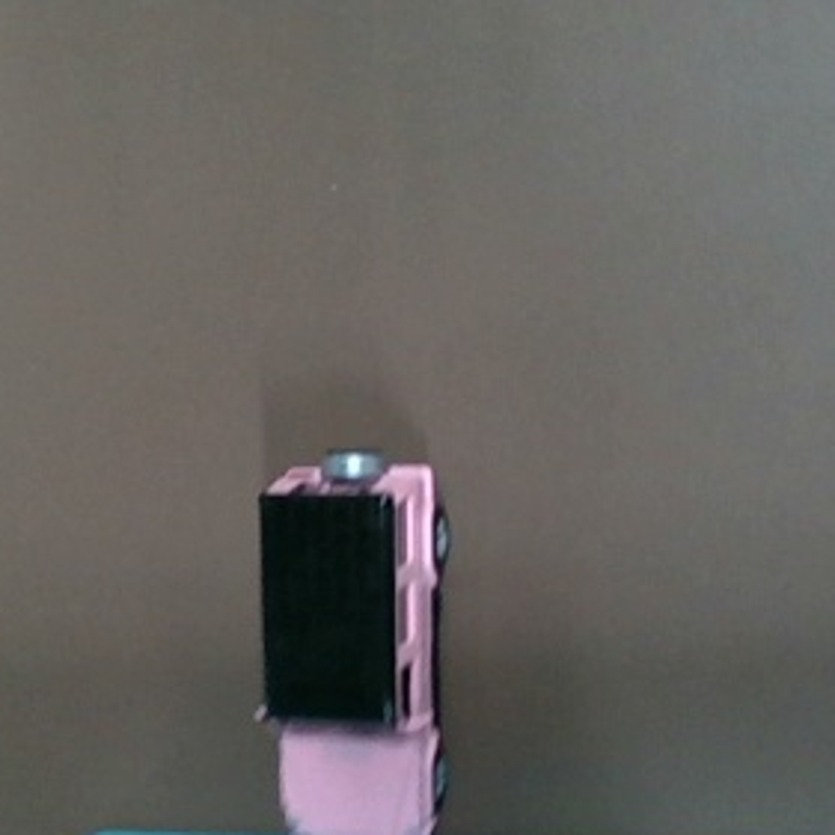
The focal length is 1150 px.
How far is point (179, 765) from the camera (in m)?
0.416
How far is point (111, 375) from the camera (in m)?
0.409
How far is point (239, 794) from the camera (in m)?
0.410
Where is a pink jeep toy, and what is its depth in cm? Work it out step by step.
Location: (358, 542)
Opposite edges: (265, 649), (435, 649)
Apparent size = 435 - 265 = 170 px
Physical size ≈ 5.2 cm
Depth = focal length * physical size / apparent size = 1150 * 5.2 / 170 = 35.2 cm
